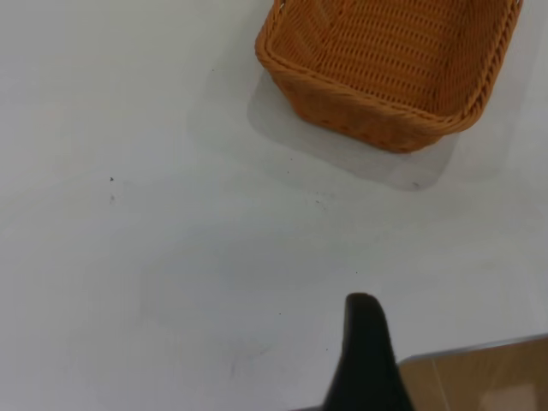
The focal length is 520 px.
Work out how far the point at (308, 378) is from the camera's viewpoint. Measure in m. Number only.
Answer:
0.090
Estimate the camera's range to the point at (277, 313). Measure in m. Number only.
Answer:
0.436
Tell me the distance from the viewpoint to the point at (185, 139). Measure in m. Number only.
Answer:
0.510
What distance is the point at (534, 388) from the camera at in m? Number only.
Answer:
0.412
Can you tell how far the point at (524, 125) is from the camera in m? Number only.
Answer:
0.523
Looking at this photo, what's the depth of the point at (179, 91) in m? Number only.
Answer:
0.535
